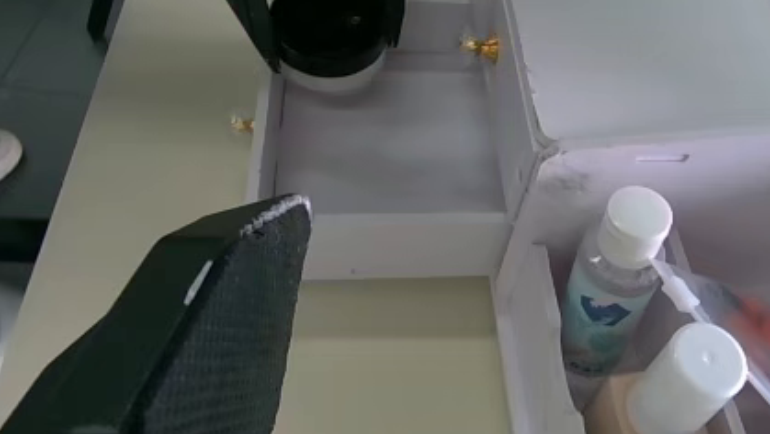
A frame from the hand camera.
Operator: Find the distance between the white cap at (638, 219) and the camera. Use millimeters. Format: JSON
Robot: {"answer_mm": 242}
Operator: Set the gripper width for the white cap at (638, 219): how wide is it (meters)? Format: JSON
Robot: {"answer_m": 0.021}
